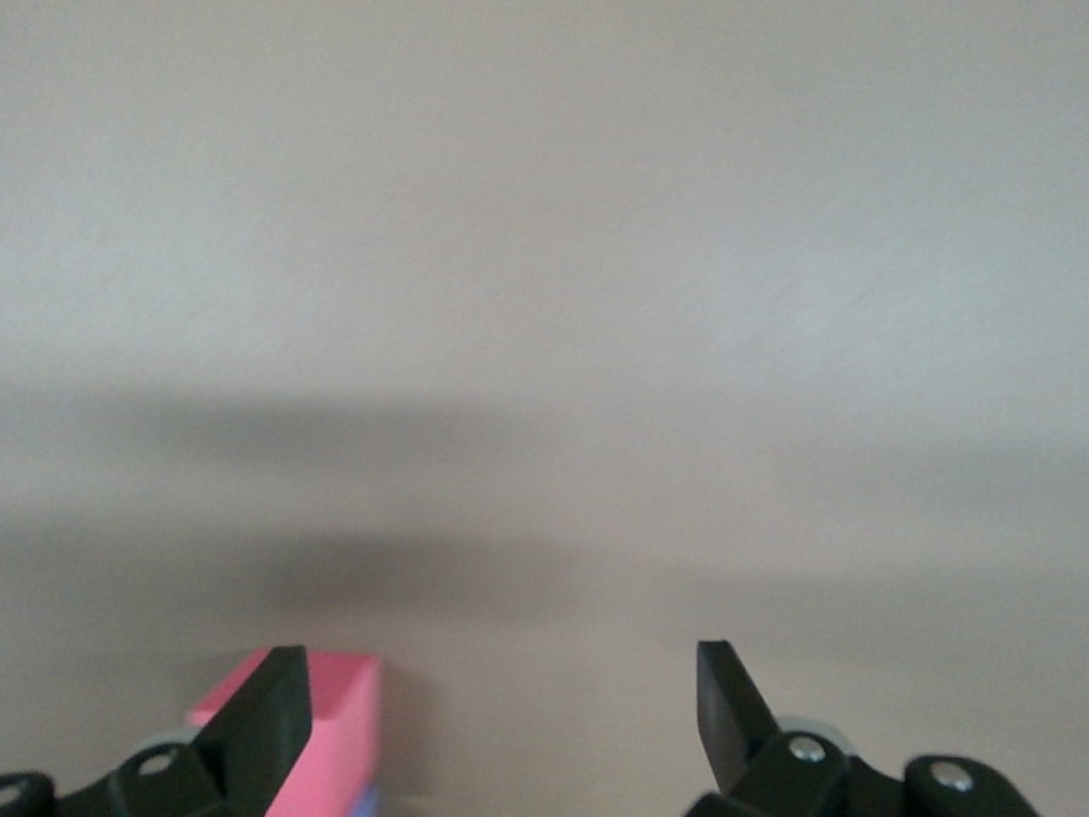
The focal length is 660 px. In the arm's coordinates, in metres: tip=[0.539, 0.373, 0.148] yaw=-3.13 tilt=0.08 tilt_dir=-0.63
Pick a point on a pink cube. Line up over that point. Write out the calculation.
Pink cube: at (330, 775)
Going straight down, the gripper lands at: (545, 514)
Offset right in the picture ≈ -0.085 m
Offset up in the picture ≈ -0.096 m
Picture right, in the arm's axes = (cos(yaw), sin(yaw)) = (cos(-3.13), sin(-3.13)) = (-1.000, -0.012)
Picture up, in the arm's axes = (-sin(yaw), cos(yaw)) = (0.012, -1.000)
Move = offset right * picture right + offset up * picture up = -0.085 * (-1.000, -0.012) + (-0.096) * (0.012, -1.000) = (0.084, 0.097) m
Goal = tip + move = (0.539, 0.373) + (0.084, 0.097) = (0.623, 0.470) m
Length of the move = sqrt(0.084^2 + 0.097^2) = 0.128 m
Lined up before the move (within 0.02 m)? 0.128 >= 0.02, so no
